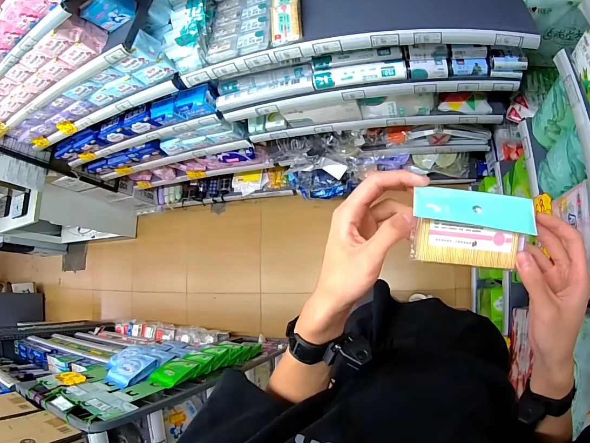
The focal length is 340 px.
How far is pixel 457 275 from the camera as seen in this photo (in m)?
1.462

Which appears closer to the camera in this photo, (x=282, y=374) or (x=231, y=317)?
(x=282, y=374)

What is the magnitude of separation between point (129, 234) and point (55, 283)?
1.055 metres

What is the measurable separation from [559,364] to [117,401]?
0.791m

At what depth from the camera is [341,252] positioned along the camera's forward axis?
0.299 meters

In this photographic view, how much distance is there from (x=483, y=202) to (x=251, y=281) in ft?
5.129

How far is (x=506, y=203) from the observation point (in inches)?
10.31

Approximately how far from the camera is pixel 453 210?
10.59 inches

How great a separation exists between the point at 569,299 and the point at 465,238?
12.2 cm

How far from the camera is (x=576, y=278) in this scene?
0.227 metres

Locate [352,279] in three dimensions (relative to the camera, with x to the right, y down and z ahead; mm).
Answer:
(51, 52, 292)

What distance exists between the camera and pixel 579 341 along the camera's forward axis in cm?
45.0

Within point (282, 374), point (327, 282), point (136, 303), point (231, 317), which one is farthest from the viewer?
point (136, 303)

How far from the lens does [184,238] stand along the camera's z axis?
1.975m

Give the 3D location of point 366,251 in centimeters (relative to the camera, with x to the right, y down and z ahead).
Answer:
(6.0, 2.6, 27.9)

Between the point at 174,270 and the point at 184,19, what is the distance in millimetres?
1542

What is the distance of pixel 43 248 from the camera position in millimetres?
2149

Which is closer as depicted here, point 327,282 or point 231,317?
point 327,282

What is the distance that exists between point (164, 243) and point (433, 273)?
1.605 m

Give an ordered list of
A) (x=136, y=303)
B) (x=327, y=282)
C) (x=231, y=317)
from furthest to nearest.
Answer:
(x=136, y=303), (x=231, y=317), (x=327, y=282)

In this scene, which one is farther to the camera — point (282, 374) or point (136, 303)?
point (136, 303)

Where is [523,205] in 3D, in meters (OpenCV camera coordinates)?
(0.209, -0.021, 0.256)

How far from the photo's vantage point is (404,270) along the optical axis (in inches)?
63.38
